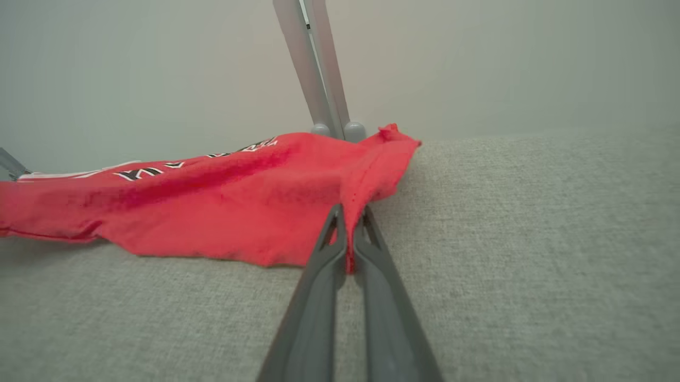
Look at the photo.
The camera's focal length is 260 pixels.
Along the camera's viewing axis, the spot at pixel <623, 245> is 0.11 metres out.
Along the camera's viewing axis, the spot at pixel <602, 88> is 0.39 metres out.
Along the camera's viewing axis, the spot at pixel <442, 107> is 0.45 metres out.
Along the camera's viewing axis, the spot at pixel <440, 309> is 0.11 metres out.
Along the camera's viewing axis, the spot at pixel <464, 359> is 0.09 metres out.
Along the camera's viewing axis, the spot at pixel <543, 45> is 0.36 metres out.
